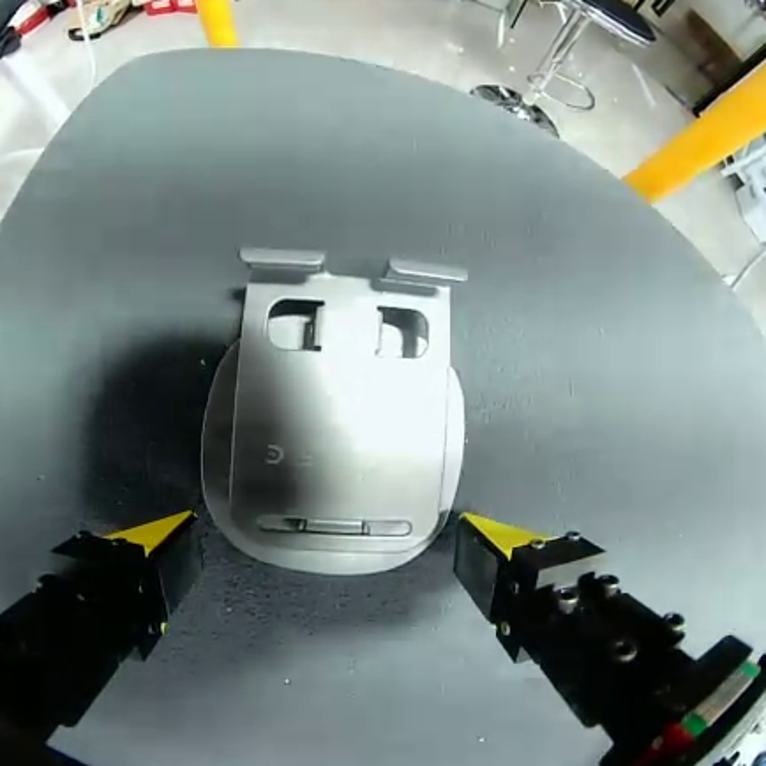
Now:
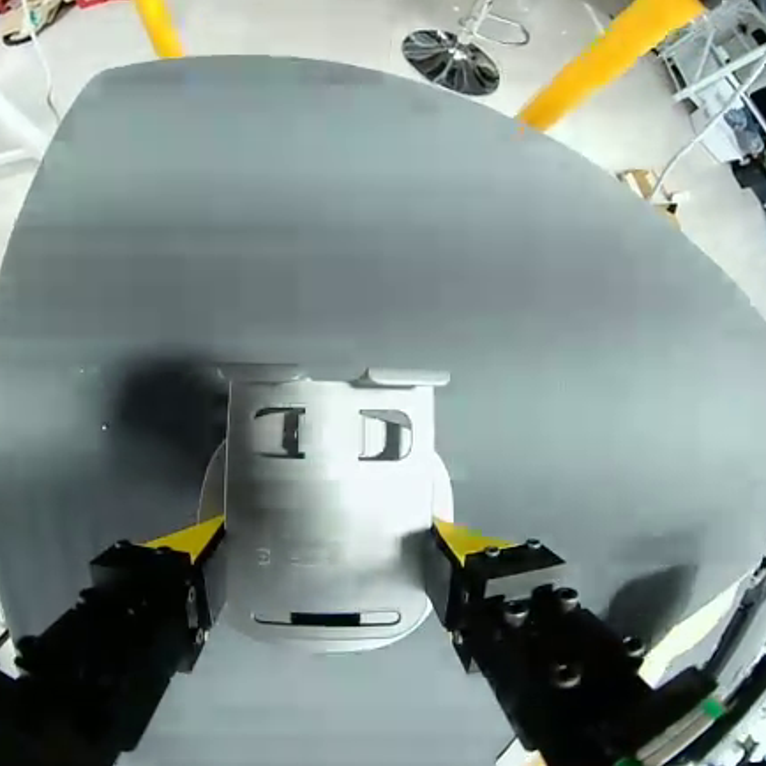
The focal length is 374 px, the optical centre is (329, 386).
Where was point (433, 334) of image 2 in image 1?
[543, 507]
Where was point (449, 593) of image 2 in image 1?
on the gripper
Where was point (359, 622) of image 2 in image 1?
moved
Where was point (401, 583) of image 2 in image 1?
moved
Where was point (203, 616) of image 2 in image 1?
on the gripper
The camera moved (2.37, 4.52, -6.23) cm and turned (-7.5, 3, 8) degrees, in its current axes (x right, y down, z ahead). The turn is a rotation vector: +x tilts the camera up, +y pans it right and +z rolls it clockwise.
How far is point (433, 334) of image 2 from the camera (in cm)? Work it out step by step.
Same point in image 1: (543, 507)
Lens distortion: too large to triangulate
Estimated depth ≈ 18.8 cm
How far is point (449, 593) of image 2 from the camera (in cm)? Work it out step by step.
Same point in image 1: it moves with the camera, so can't triangulate
Estimated depth ≈ 7.6 cm
